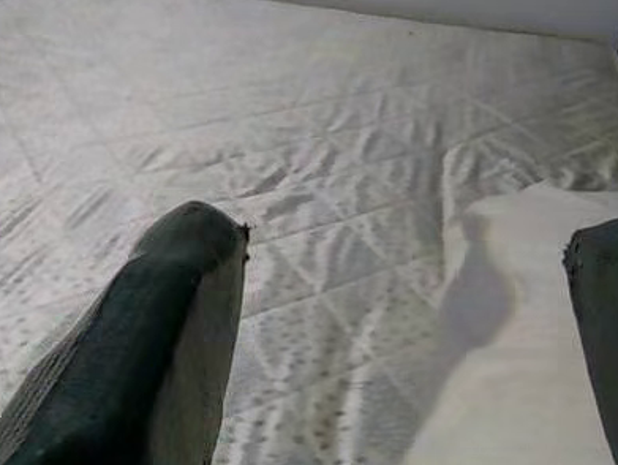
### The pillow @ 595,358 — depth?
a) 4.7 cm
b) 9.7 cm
b)

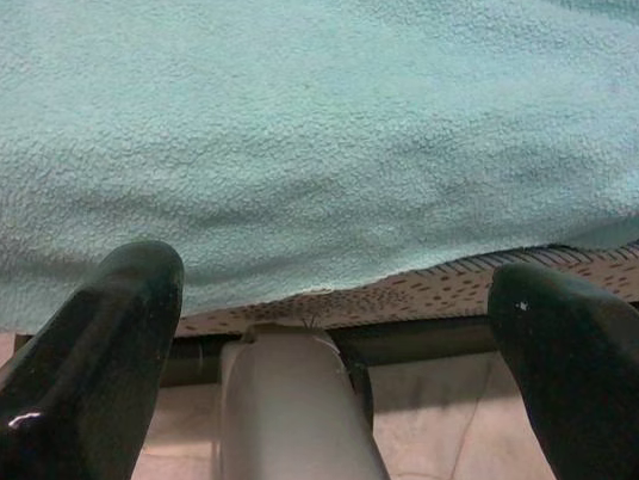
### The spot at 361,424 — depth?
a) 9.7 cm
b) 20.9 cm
b)

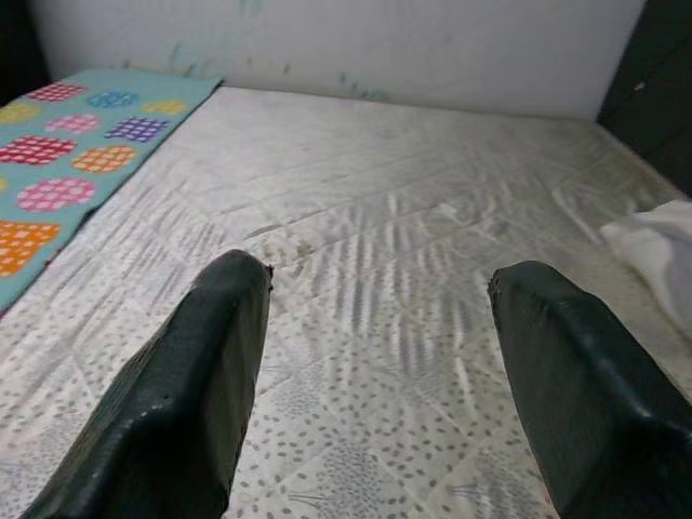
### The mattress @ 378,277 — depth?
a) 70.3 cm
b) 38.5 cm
a)

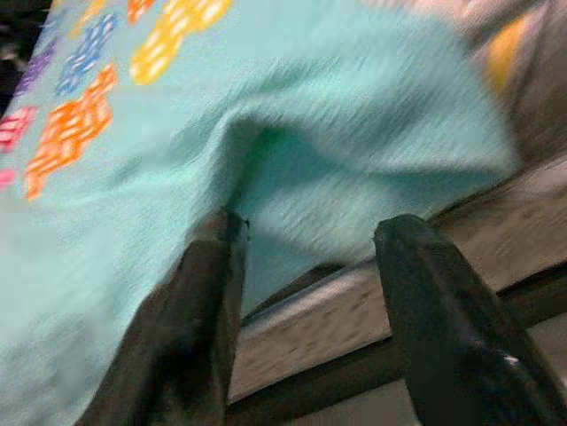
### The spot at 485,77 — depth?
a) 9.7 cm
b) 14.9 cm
a)

